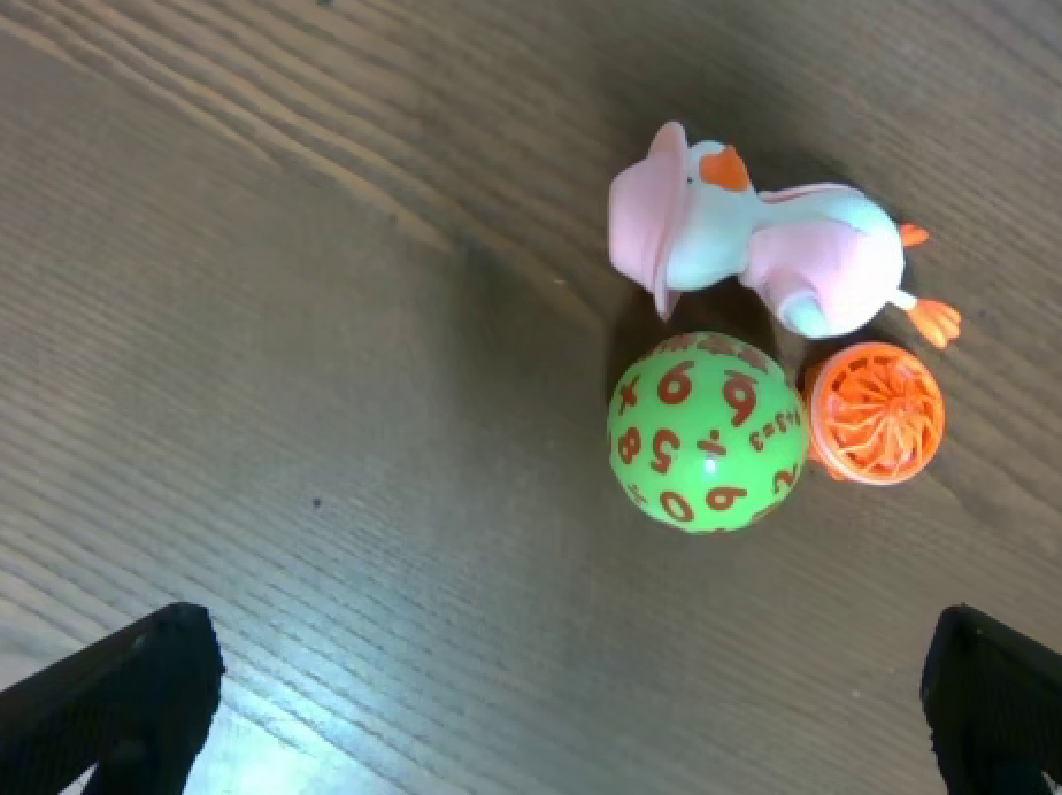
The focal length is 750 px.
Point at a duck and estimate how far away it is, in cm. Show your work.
Pixel: (807, 242)
Edge pixels: (609, 198), (958, 326)
Span in pixels = sqrt((958 - 609)^2 + (326 - 198)^2) = 372 px
Real span ≈ 13.4 cm
Depth = focal length * real span / span in pixels = 750 * 13.4 / 372 = 27.0 cm
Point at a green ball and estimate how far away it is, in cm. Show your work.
Pixel: (704, 426)
Edge pixels: (651, 353), (760, 515)
Span in pixels = sqrt((760 - 651)^2 + (515 - 353)^2) = 195 px
Real span ≈ 6.0 cm
Depth = focal length * real span / span in pixels = 750 * 6.0 / 195 = 23.1 cm
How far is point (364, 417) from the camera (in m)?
0.27
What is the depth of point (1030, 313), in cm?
31.2
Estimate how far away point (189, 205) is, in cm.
27.1
